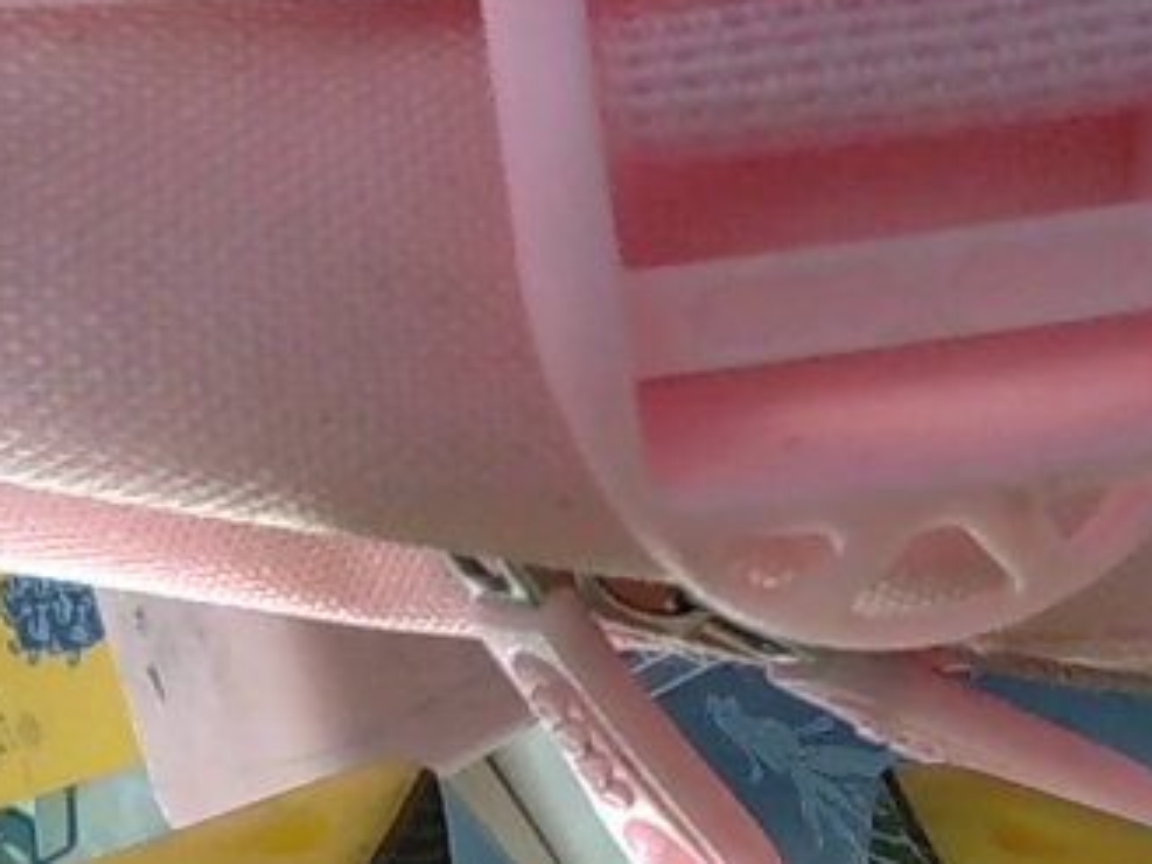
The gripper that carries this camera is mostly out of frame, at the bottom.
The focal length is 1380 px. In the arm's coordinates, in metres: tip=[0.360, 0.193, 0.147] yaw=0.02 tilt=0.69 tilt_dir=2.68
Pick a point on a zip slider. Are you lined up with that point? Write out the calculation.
Zip slider: at (670, 813)
Where the gripper would land, going straight down: (687, 813)
Offset right in the image ≈ -0.001 m
Offset up in the image ≈ -0.001 m
Image right, in the arm's axes = (cos(yaw), sin(yaw)) = (cos(0.02), sin(0.02)) = (1.000, 0.020)
Image up, in the arm's axes = (-sin(yaw), cos(yaw)) = (-0.020, 1.000)
Move = offset right * image right + offset up * image up = -0.001 * (1.000, 0.020) + (-0.001) * (-0.020, 1.000) = (-0.001, -0.001) m
Goal = tip + move = (0.360, 0.193) + (-0.001, -0.001) = (0.359, 0.192) m
Distance to move = sqrt((-0.001)^2 + (-0.001)^2) = 0.001 m
Lined up (within 0.02 m)? 0.001 < 0.02, so yes
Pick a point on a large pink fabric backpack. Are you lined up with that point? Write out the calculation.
Large pink fabric backpack: at (926, 61)
Where the gripper would land, going straight down: (687, 813)
Offset right in the image ≈ 0.023 m
Offset up in the image ≈ 0.051 m
Image right, in the arm's axes = (cos(yaw), sin(yaw)) = (cos(0.02), sin(0.02)) = (1.000, 0.020)
Image up, in the arm's axes = (-sin(yaw), cos(yaw)) = (-0.020, 1.000)
Move = offset right * image right + offset up * image up = 0.023 * (1.000, 0.020) + 0.051 * (-0.020, 1.000) = (0.022, 0.051) m
Goal = tip + move = (0.360, 0.193) + (0.022, 0.051) = (0.382, 0.244) m
Distance to move = sqrt(0.022^2 + 0.051^2) = 0.056 m
Lined up (within 0.02 m)? 0.056 >= 0.02, so no
